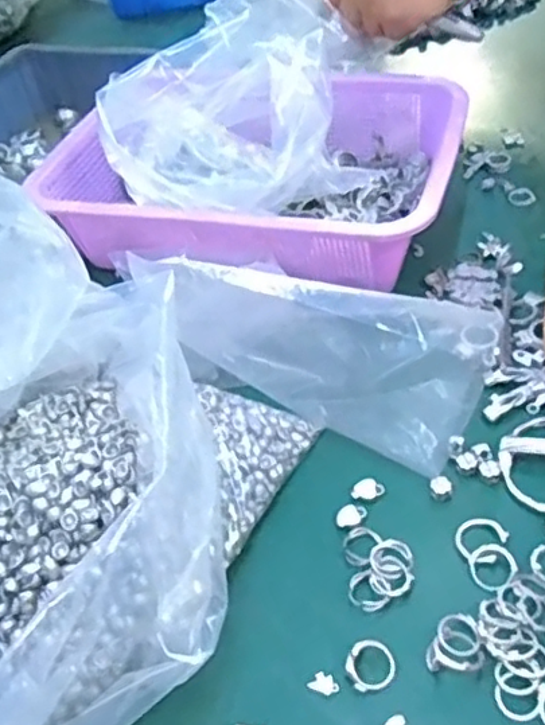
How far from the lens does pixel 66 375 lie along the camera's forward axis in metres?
0.467

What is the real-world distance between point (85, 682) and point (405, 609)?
152mm

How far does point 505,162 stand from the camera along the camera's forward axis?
2.111 feet

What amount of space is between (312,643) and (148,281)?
0.653 feet

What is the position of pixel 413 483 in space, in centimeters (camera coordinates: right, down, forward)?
(7.9, 6.8, 42.3)

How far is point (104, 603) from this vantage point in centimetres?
34.0

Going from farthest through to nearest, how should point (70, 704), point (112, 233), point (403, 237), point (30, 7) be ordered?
point (30, 7) > point (112, 233) > point (403, 237) > point (70, 704)

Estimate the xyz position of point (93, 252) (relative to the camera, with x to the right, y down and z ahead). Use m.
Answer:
(-0.135, -0.083, 0.583)

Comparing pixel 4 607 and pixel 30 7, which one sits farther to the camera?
pixel 30 7

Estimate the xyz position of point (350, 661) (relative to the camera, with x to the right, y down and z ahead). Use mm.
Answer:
(37, 139, 353)

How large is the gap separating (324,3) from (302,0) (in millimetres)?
20

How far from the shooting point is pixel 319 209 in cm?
59.4

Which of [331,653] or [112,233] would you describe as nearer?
[331,653]

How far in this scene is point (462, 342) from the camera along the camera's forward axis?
488 mm

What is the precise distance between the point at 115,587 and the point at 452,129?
0.391m

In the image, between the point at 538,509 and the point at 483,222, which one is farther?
the point at 483,222

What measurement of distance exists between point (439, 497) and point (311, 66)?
1.004 ft

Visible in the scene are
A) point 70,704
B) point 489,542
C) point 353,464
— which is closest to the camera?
point 70,704

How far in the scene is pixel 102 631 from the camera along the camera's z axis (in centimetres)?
33.5

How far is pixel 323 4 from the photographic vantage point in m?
0.639

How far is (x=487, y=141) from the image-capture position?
26.99 inches

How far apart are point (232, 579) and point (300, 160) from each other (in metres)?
0.283

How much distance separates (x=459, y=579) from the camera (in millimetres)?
379
